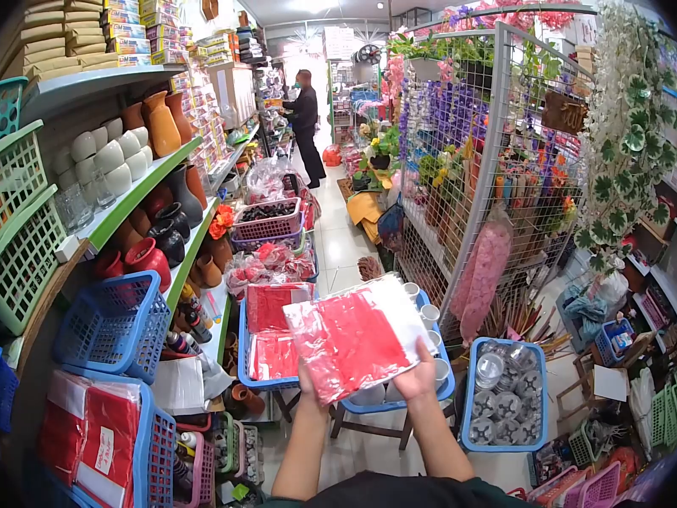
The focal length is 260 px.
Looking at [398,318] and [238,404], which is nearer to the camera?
[398,318]

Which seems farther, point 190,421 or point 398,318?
point 190,421

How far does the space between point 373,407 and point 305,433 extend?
0.274 m

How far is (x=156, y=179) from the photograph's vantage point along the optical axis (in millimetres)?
702

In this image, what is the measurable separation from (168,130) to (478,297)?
4.607 ft

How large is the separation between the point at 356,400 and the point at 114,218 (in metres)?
0.779

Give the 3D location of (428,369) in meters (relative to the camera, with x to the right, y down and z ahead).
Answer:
(0.153, 0.196, 0.392)

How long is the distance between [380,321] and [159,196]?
0.962 m

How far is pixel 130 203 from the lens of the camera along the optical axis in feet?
1.795

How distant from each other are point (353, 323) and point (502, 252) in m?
0.701

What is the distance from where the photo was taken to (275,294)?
96.6cm

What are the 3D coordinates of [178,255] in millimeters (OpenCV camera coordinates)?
(-588, 7, 821)

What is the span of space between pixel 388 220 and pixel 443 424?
156.2cm

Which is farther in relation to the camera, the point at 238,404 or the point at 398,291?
the point at 238,404

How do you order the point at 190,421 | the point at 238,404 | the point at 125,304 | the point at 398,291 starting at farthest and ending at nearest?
1. the point at 238,404
2. the point at 190,421
3. the point at 125,304
4. the point at 398,291

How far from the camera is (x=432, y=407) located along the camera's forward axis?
14.32 inches

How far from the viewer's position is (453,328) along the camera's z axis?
130.7 cm

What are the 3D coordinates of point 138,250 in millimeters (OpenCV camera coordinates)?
(-661, -11, 671)

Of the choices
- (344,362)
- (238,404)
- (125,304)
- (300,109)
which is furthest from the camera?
(300,109)

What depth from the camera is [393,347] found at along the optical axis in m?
0.434

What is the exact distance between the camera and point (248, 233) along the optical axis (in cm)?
147.2

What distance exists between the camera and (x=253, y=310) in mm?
940

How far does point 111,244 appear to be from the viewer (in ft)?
1.876
